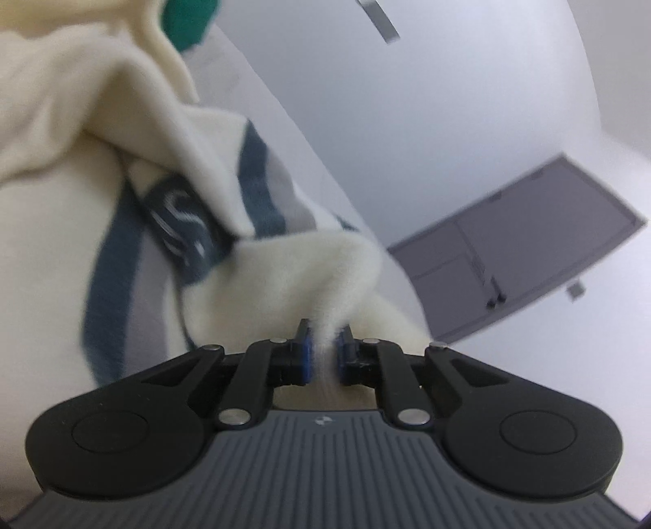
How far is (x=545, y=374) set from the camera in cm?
100.1

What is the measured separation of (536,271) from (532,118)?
1.042m

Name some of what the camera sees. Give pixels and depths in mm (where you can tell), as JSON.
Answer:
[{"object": "grey panel", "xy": [529, 243], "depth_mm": 1443}, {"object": "cream fleece garment", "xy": [101, 134]}]

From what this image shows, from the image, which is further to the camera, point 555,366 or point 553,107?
point 553,107

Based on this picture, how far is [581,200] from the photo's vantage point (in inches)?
53.53

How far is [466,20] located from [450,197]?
1177 mm

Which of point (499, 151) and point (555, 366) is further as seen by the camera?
point (499, 151)

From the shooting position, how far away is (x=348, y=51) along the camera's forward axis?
128.2cm

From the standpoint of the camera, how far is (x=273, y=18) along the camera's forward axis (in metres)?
1.130

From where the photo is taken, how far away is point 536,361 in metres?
1.059

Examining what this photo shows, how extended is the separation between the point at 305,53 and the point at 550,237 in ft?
5.404

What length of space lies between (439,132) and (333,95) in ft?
2.154

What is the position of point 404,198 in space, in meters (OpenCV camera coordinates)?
(0.477, -0.432, 1.887)

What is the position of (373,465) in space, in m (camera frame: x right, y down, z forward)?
(0.008, 0.038, 0.048)

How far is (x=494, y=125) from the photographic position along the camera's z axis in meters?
1.551

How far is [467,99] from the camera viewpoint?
4.764ft

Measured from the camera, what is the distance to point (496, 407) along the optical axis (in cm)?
5.9

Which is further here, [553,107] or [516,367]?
[553,107]
